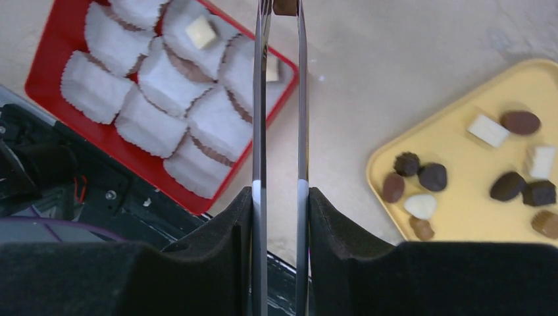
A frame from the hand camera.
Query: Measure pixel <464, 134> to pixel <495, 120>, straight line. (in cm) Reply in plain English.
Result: Just about 3.4 cm.
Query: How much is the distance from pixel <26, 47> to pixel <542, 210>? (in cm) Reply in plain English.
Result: Around 66.7 cm, point to point.
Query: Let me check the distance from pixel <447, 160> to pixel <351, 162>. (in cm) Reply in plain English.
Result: They're about 10.7 cm apart.
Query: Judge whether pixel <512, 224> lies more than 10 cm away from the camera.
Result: yes
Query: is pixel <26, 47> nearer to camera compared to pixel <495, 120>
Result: no
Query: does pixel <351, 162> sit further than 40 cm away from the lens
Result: no
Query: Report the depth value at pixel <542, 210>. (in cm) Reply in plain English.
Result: Around 32.5 cm.
